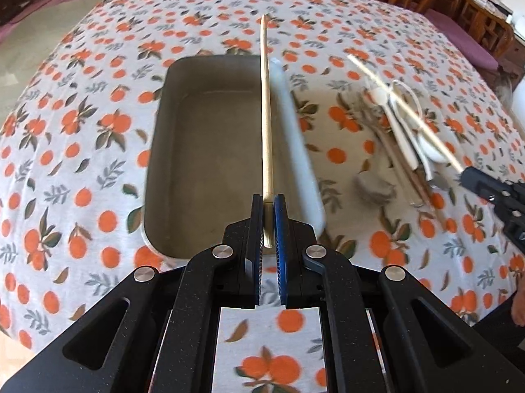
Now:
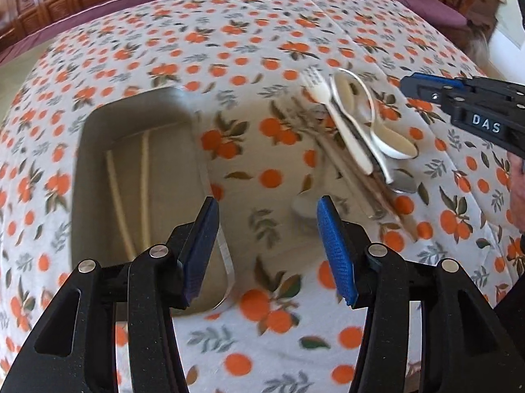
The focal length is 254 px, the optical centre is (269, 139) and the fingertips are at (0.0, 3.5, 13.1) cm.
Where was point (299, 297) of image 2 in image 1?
[354, 259]
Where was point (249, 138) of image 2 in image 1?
[319, 118]
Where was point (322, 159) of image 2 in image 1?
[378, 149]
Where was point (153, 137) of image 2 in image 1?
[229, 99]
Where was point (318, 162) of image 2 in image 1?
[375, 151]
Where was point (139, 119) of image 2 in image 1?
[220, 79]
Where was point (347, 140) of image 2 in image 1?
[398, 138]
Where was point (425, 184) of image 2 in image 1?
[453, 189]
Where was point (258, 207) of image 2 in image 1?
[325, 177]
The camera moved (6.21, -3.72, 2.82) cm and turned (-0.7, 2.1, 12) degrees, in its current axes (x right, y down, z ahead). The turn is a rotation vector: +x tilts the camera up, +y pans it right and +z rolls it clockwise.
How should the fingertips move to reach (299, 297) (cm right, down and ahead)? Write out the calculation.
Match in image 1: (354, 259)
Lens distortion: too large to triangulate
Depth ~ 16.9 cm
Right of the camera ~ 2.4 cm
Down from the camera ~ 12.3 cm
From the fingertips = (right, down, depth) - fingertips = (2.4, 12.3, 16.9) - (0.0, 3.5, 13.1) = (2.4, 8.8, 3.8) cm
Would closing now pinch that exact spot? no
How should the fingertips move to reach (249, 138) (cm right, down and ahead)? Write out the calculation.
Match in image 1: (319, 118)
Lens distortion: small
Without the rotation = (319, 118) rotated by (0.7, -2.1, -12) degrees = (304, 106)
Shift in x = 304 - 249 = 55 px
Pixels from centre = 304 - 269 = 35 px
Depth = (focal length * move right - pixels from centre * move ahead) / shift = (254 * 6.21 - 35 * 2.82) / 55 = (1577.34 - 98.7) / 55 = 1478.64 / 55 = 26.9 cm
Right of the camera = (x - centre x) * depth / focal length = (249 - 269) * 26.9 / 254 = -2.1 cm
Down from the camera = (y - centre y) * depth / focal length = (138 - 139) * 26.9 / 254 = -0.1 cm
From the fingertips = (right, down, depth) - fingertips = (-2.1, -0.1, 26.9) - (0.0, 3.5, 13.1) = (-2.1, -3.6, 13.8) cm
Would closing now pinch that exact spot? no
